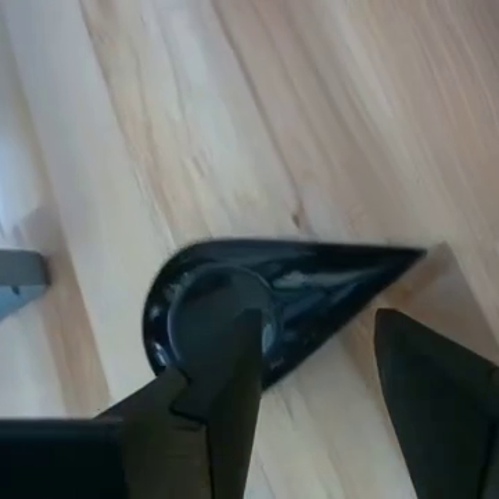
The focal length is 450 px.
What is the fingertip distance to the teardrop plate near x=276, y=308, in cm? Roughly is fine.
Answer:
2 cm.
